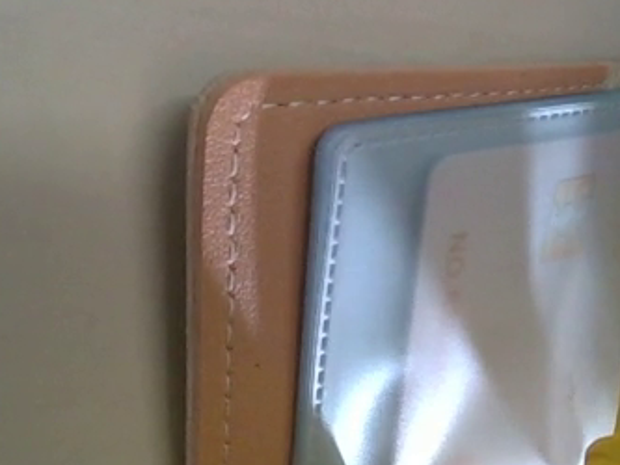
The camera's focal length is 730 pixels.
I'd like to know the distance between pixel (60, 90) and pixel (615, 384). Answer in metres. ~0.098 m
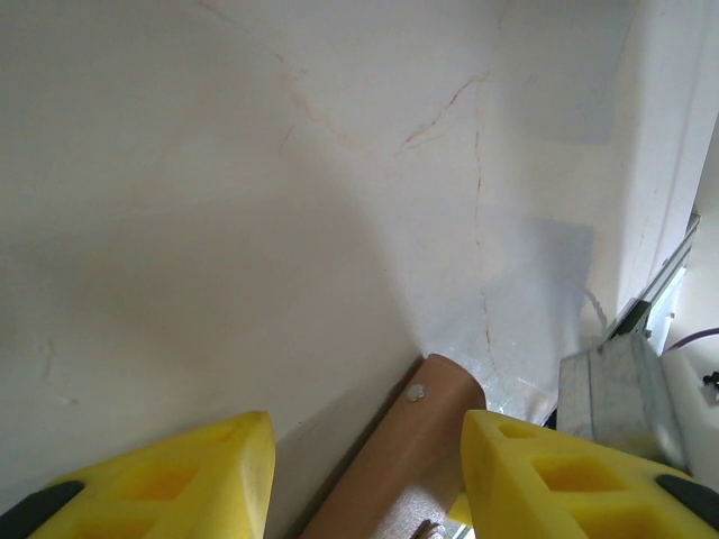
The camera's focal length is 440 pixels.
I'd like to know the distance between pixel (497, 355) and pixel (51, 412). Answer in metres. ~0.179 m
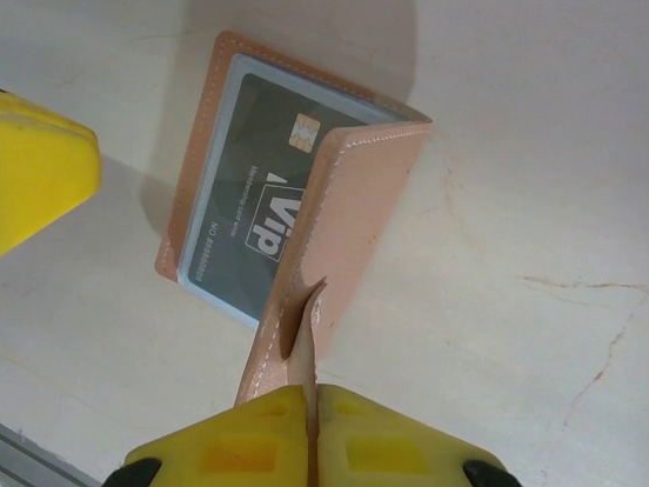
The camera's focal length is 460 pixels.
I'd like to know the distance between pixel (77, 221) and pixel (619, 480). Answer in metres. ~0.249 m
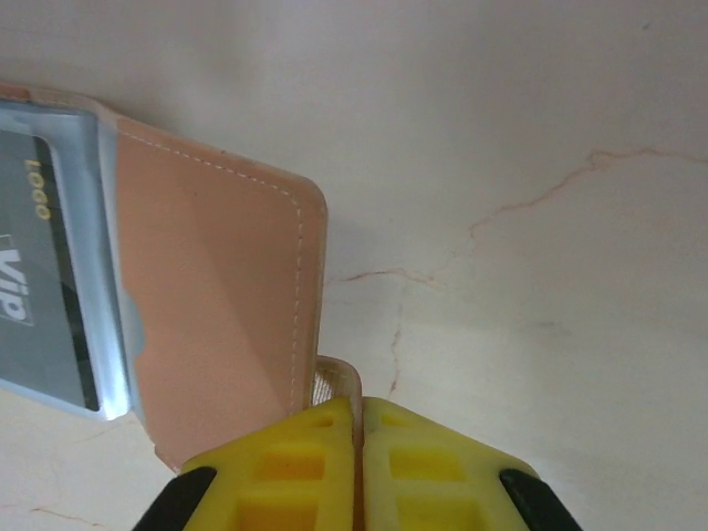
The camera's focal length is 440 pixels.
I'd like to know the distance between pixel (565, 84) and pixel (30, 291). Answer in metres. ~0.144 m
